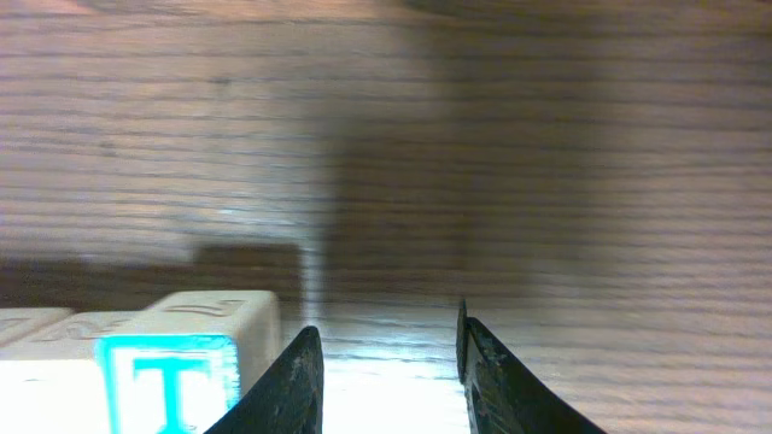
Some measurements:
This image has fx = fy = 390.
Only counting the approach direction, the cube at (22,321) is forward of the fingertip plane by 1.1 cm.
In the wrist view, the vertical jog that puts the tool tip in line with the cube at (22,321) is 0.1 cm up.
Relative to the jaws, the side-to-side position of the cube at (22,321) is 9.8 cm left.
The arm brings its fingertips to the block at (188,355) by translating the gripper 4.1 cm left, 1.0 cm up and 0.9 cm back.
